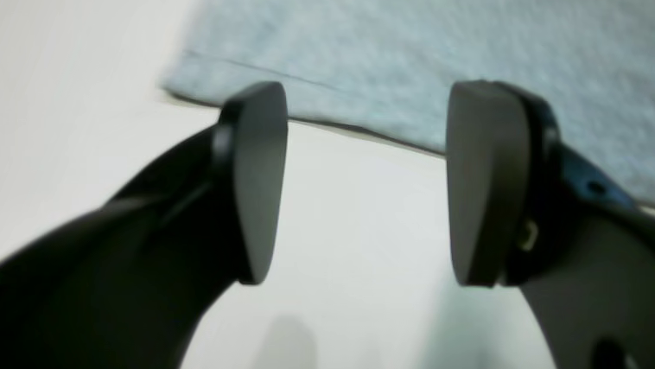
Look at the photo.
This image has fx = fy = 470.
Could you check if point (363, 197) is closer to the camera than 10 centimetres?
no
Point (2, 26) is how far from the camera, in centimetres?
The depth is 24.3 centimetres.
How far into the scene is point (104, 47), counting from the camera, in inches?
Roughly 9.5 inches from the viewpoint.
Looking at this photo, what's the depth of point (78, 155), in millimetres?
Its depth is about 217 millimetres.
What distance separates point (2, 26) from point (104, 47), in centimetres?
Roughly 5.0 centimetres in a straight line.
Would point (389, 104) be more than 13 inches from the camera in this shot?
no
